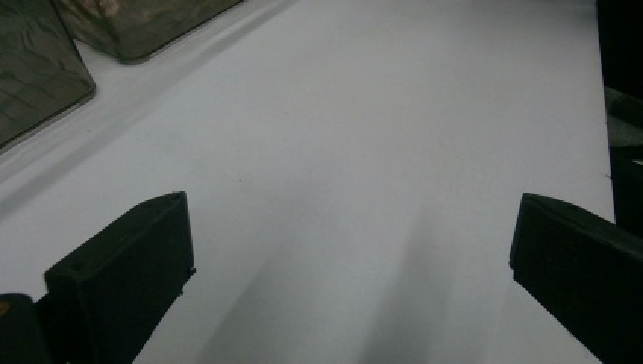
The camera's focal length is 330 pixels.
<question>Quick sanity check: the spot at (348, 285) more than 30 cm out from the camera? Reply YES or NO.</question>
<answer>NO</answer>
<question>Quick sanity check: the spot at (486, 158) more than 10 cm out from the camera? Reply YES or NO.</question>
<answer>YES</answer>
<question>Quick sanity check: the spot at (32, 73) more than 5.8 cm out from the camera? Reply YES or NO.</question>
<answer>YES</answer>
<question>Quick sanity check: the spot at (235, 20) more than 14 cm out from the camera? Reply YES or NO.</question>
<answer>YES</answer>
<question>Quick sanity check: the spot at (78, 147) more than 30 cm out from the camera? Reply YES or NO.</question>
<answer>NO</answer>
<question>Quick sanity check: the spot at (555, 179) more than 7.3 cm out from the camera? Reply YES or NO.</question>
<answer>YES</answer>
